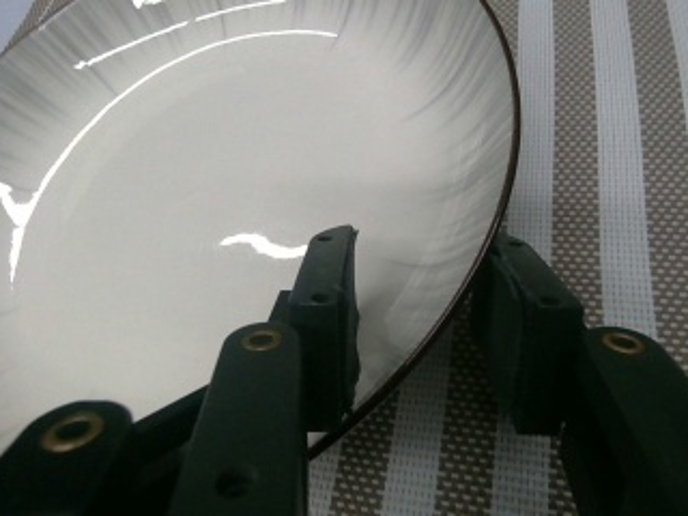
Give me the range from the camera to the spot at (405, 456). (Unit: cm) Answer: 10.1 centimeters
So which is further, the spot at (628, 35) or the spot at (467, 175)? Answer: the spot at (628, 35)
What distance separates the spot at (551, 345) from the camera? (Unit: cm) Answer: 6.6 centimeters
Between the spot at (628, 35) and the spot at (467, 175), how far is it? (Unit: cm) Answer: 7.4 centimeters
depth from camera for the spot at (56, 110)
(Unit: cm) Answer: 17.2 centimeters
How far away from the viewer does the spot at (188, 192) sit? (Unit: cm) Answer: 15.8 centimeters
The spot at (46, 33) and the spot at (405, 456): distance? (Unit: cm) Answer: 17.8 centimeters
Give the depth of the spot at (46, 33) relative to the camera. (Unit: cm) Answer: 16.6 centimeters
